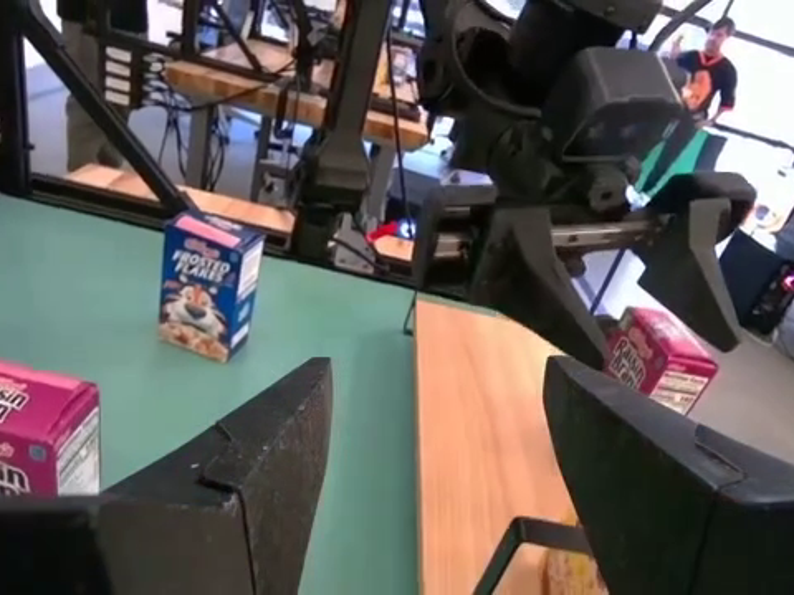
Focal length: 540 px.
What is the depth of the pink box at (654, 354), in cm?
39.3
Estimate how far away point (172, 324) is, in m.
0.488
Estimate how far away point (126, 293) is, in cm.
54.6
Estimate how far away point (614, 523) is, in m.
0.082
